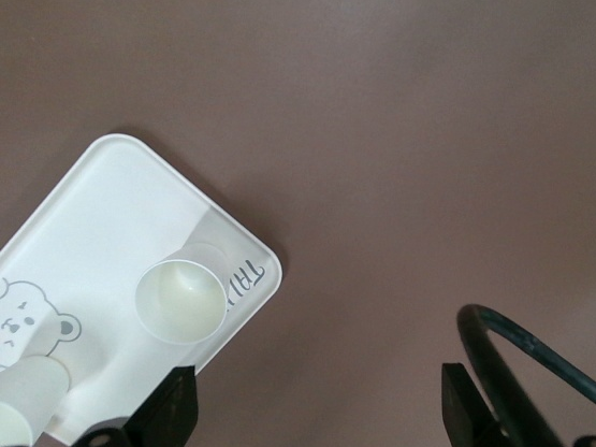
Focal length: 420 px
planar gripper move to the cup at <34, 384>:
0.276m to the left, then 0.118m down.
forward distance from the fingertips along the tool axis to the cup at <34, 384>:
0.208m.
